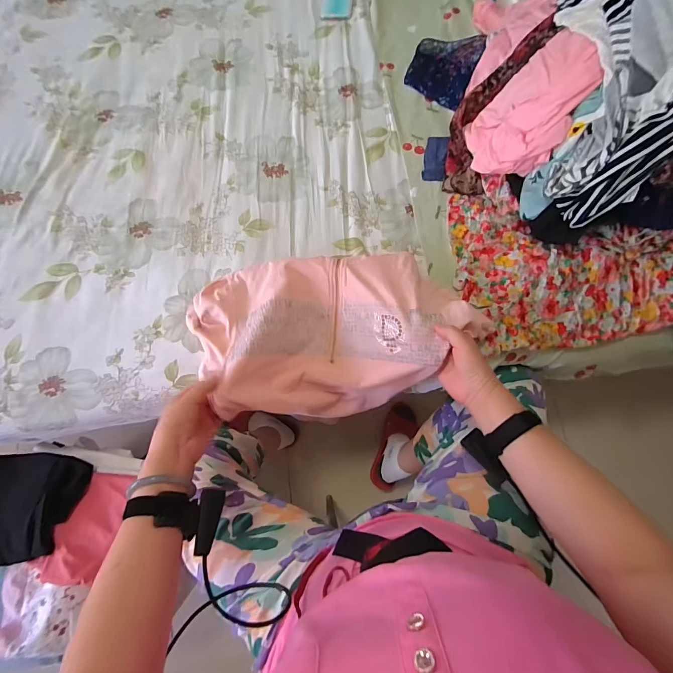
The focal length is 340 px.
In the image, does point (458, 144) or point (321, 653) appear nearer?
point (321, 653)

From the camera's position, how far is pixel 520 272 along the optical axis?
1.952 ft

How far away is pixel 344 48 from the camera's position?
30.40 inches

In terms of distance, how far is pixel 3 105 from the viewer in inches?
29.55

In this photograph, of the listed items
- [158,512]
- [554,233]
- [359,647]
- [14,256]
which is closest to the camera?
[359,647]

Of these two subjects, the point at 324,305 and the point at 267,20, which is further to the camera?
the point at 267,20

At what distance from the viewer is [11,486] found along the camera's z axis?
68.0cm

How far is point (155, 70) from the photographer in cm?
78.0

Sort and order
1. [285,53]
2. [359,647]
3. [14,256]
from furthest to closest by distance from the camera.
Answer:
[285,53] > [14,256] > [359,647]

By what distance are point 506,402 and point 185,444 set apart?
0.399m

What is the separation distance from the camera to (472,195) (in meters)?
0.651

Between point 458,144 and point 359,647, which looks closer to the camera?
point 359,647

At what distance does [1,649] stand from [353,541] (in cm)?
68.3

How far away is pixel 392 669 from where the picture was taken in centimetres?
20.5

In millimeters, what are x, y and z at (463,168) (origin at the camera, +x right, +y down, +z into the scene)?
(245, -325, 665)

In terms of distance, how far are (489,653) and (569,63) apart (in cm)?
71.2

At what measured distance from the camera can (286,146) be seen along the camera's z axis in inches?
27.70

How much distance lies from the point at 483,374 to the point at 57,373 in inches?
26.10

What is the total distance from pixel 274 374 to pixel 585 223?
1.754 ft

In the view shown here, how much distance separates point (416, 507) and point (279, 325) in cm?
34.2

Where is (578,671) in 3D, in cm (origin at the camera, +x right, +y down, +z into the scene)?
(12.6, 17.4, 17.9)

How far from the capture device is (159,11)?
0.830m

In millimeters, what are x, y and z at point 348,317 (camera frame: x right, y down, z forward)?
(20, -31, 558)
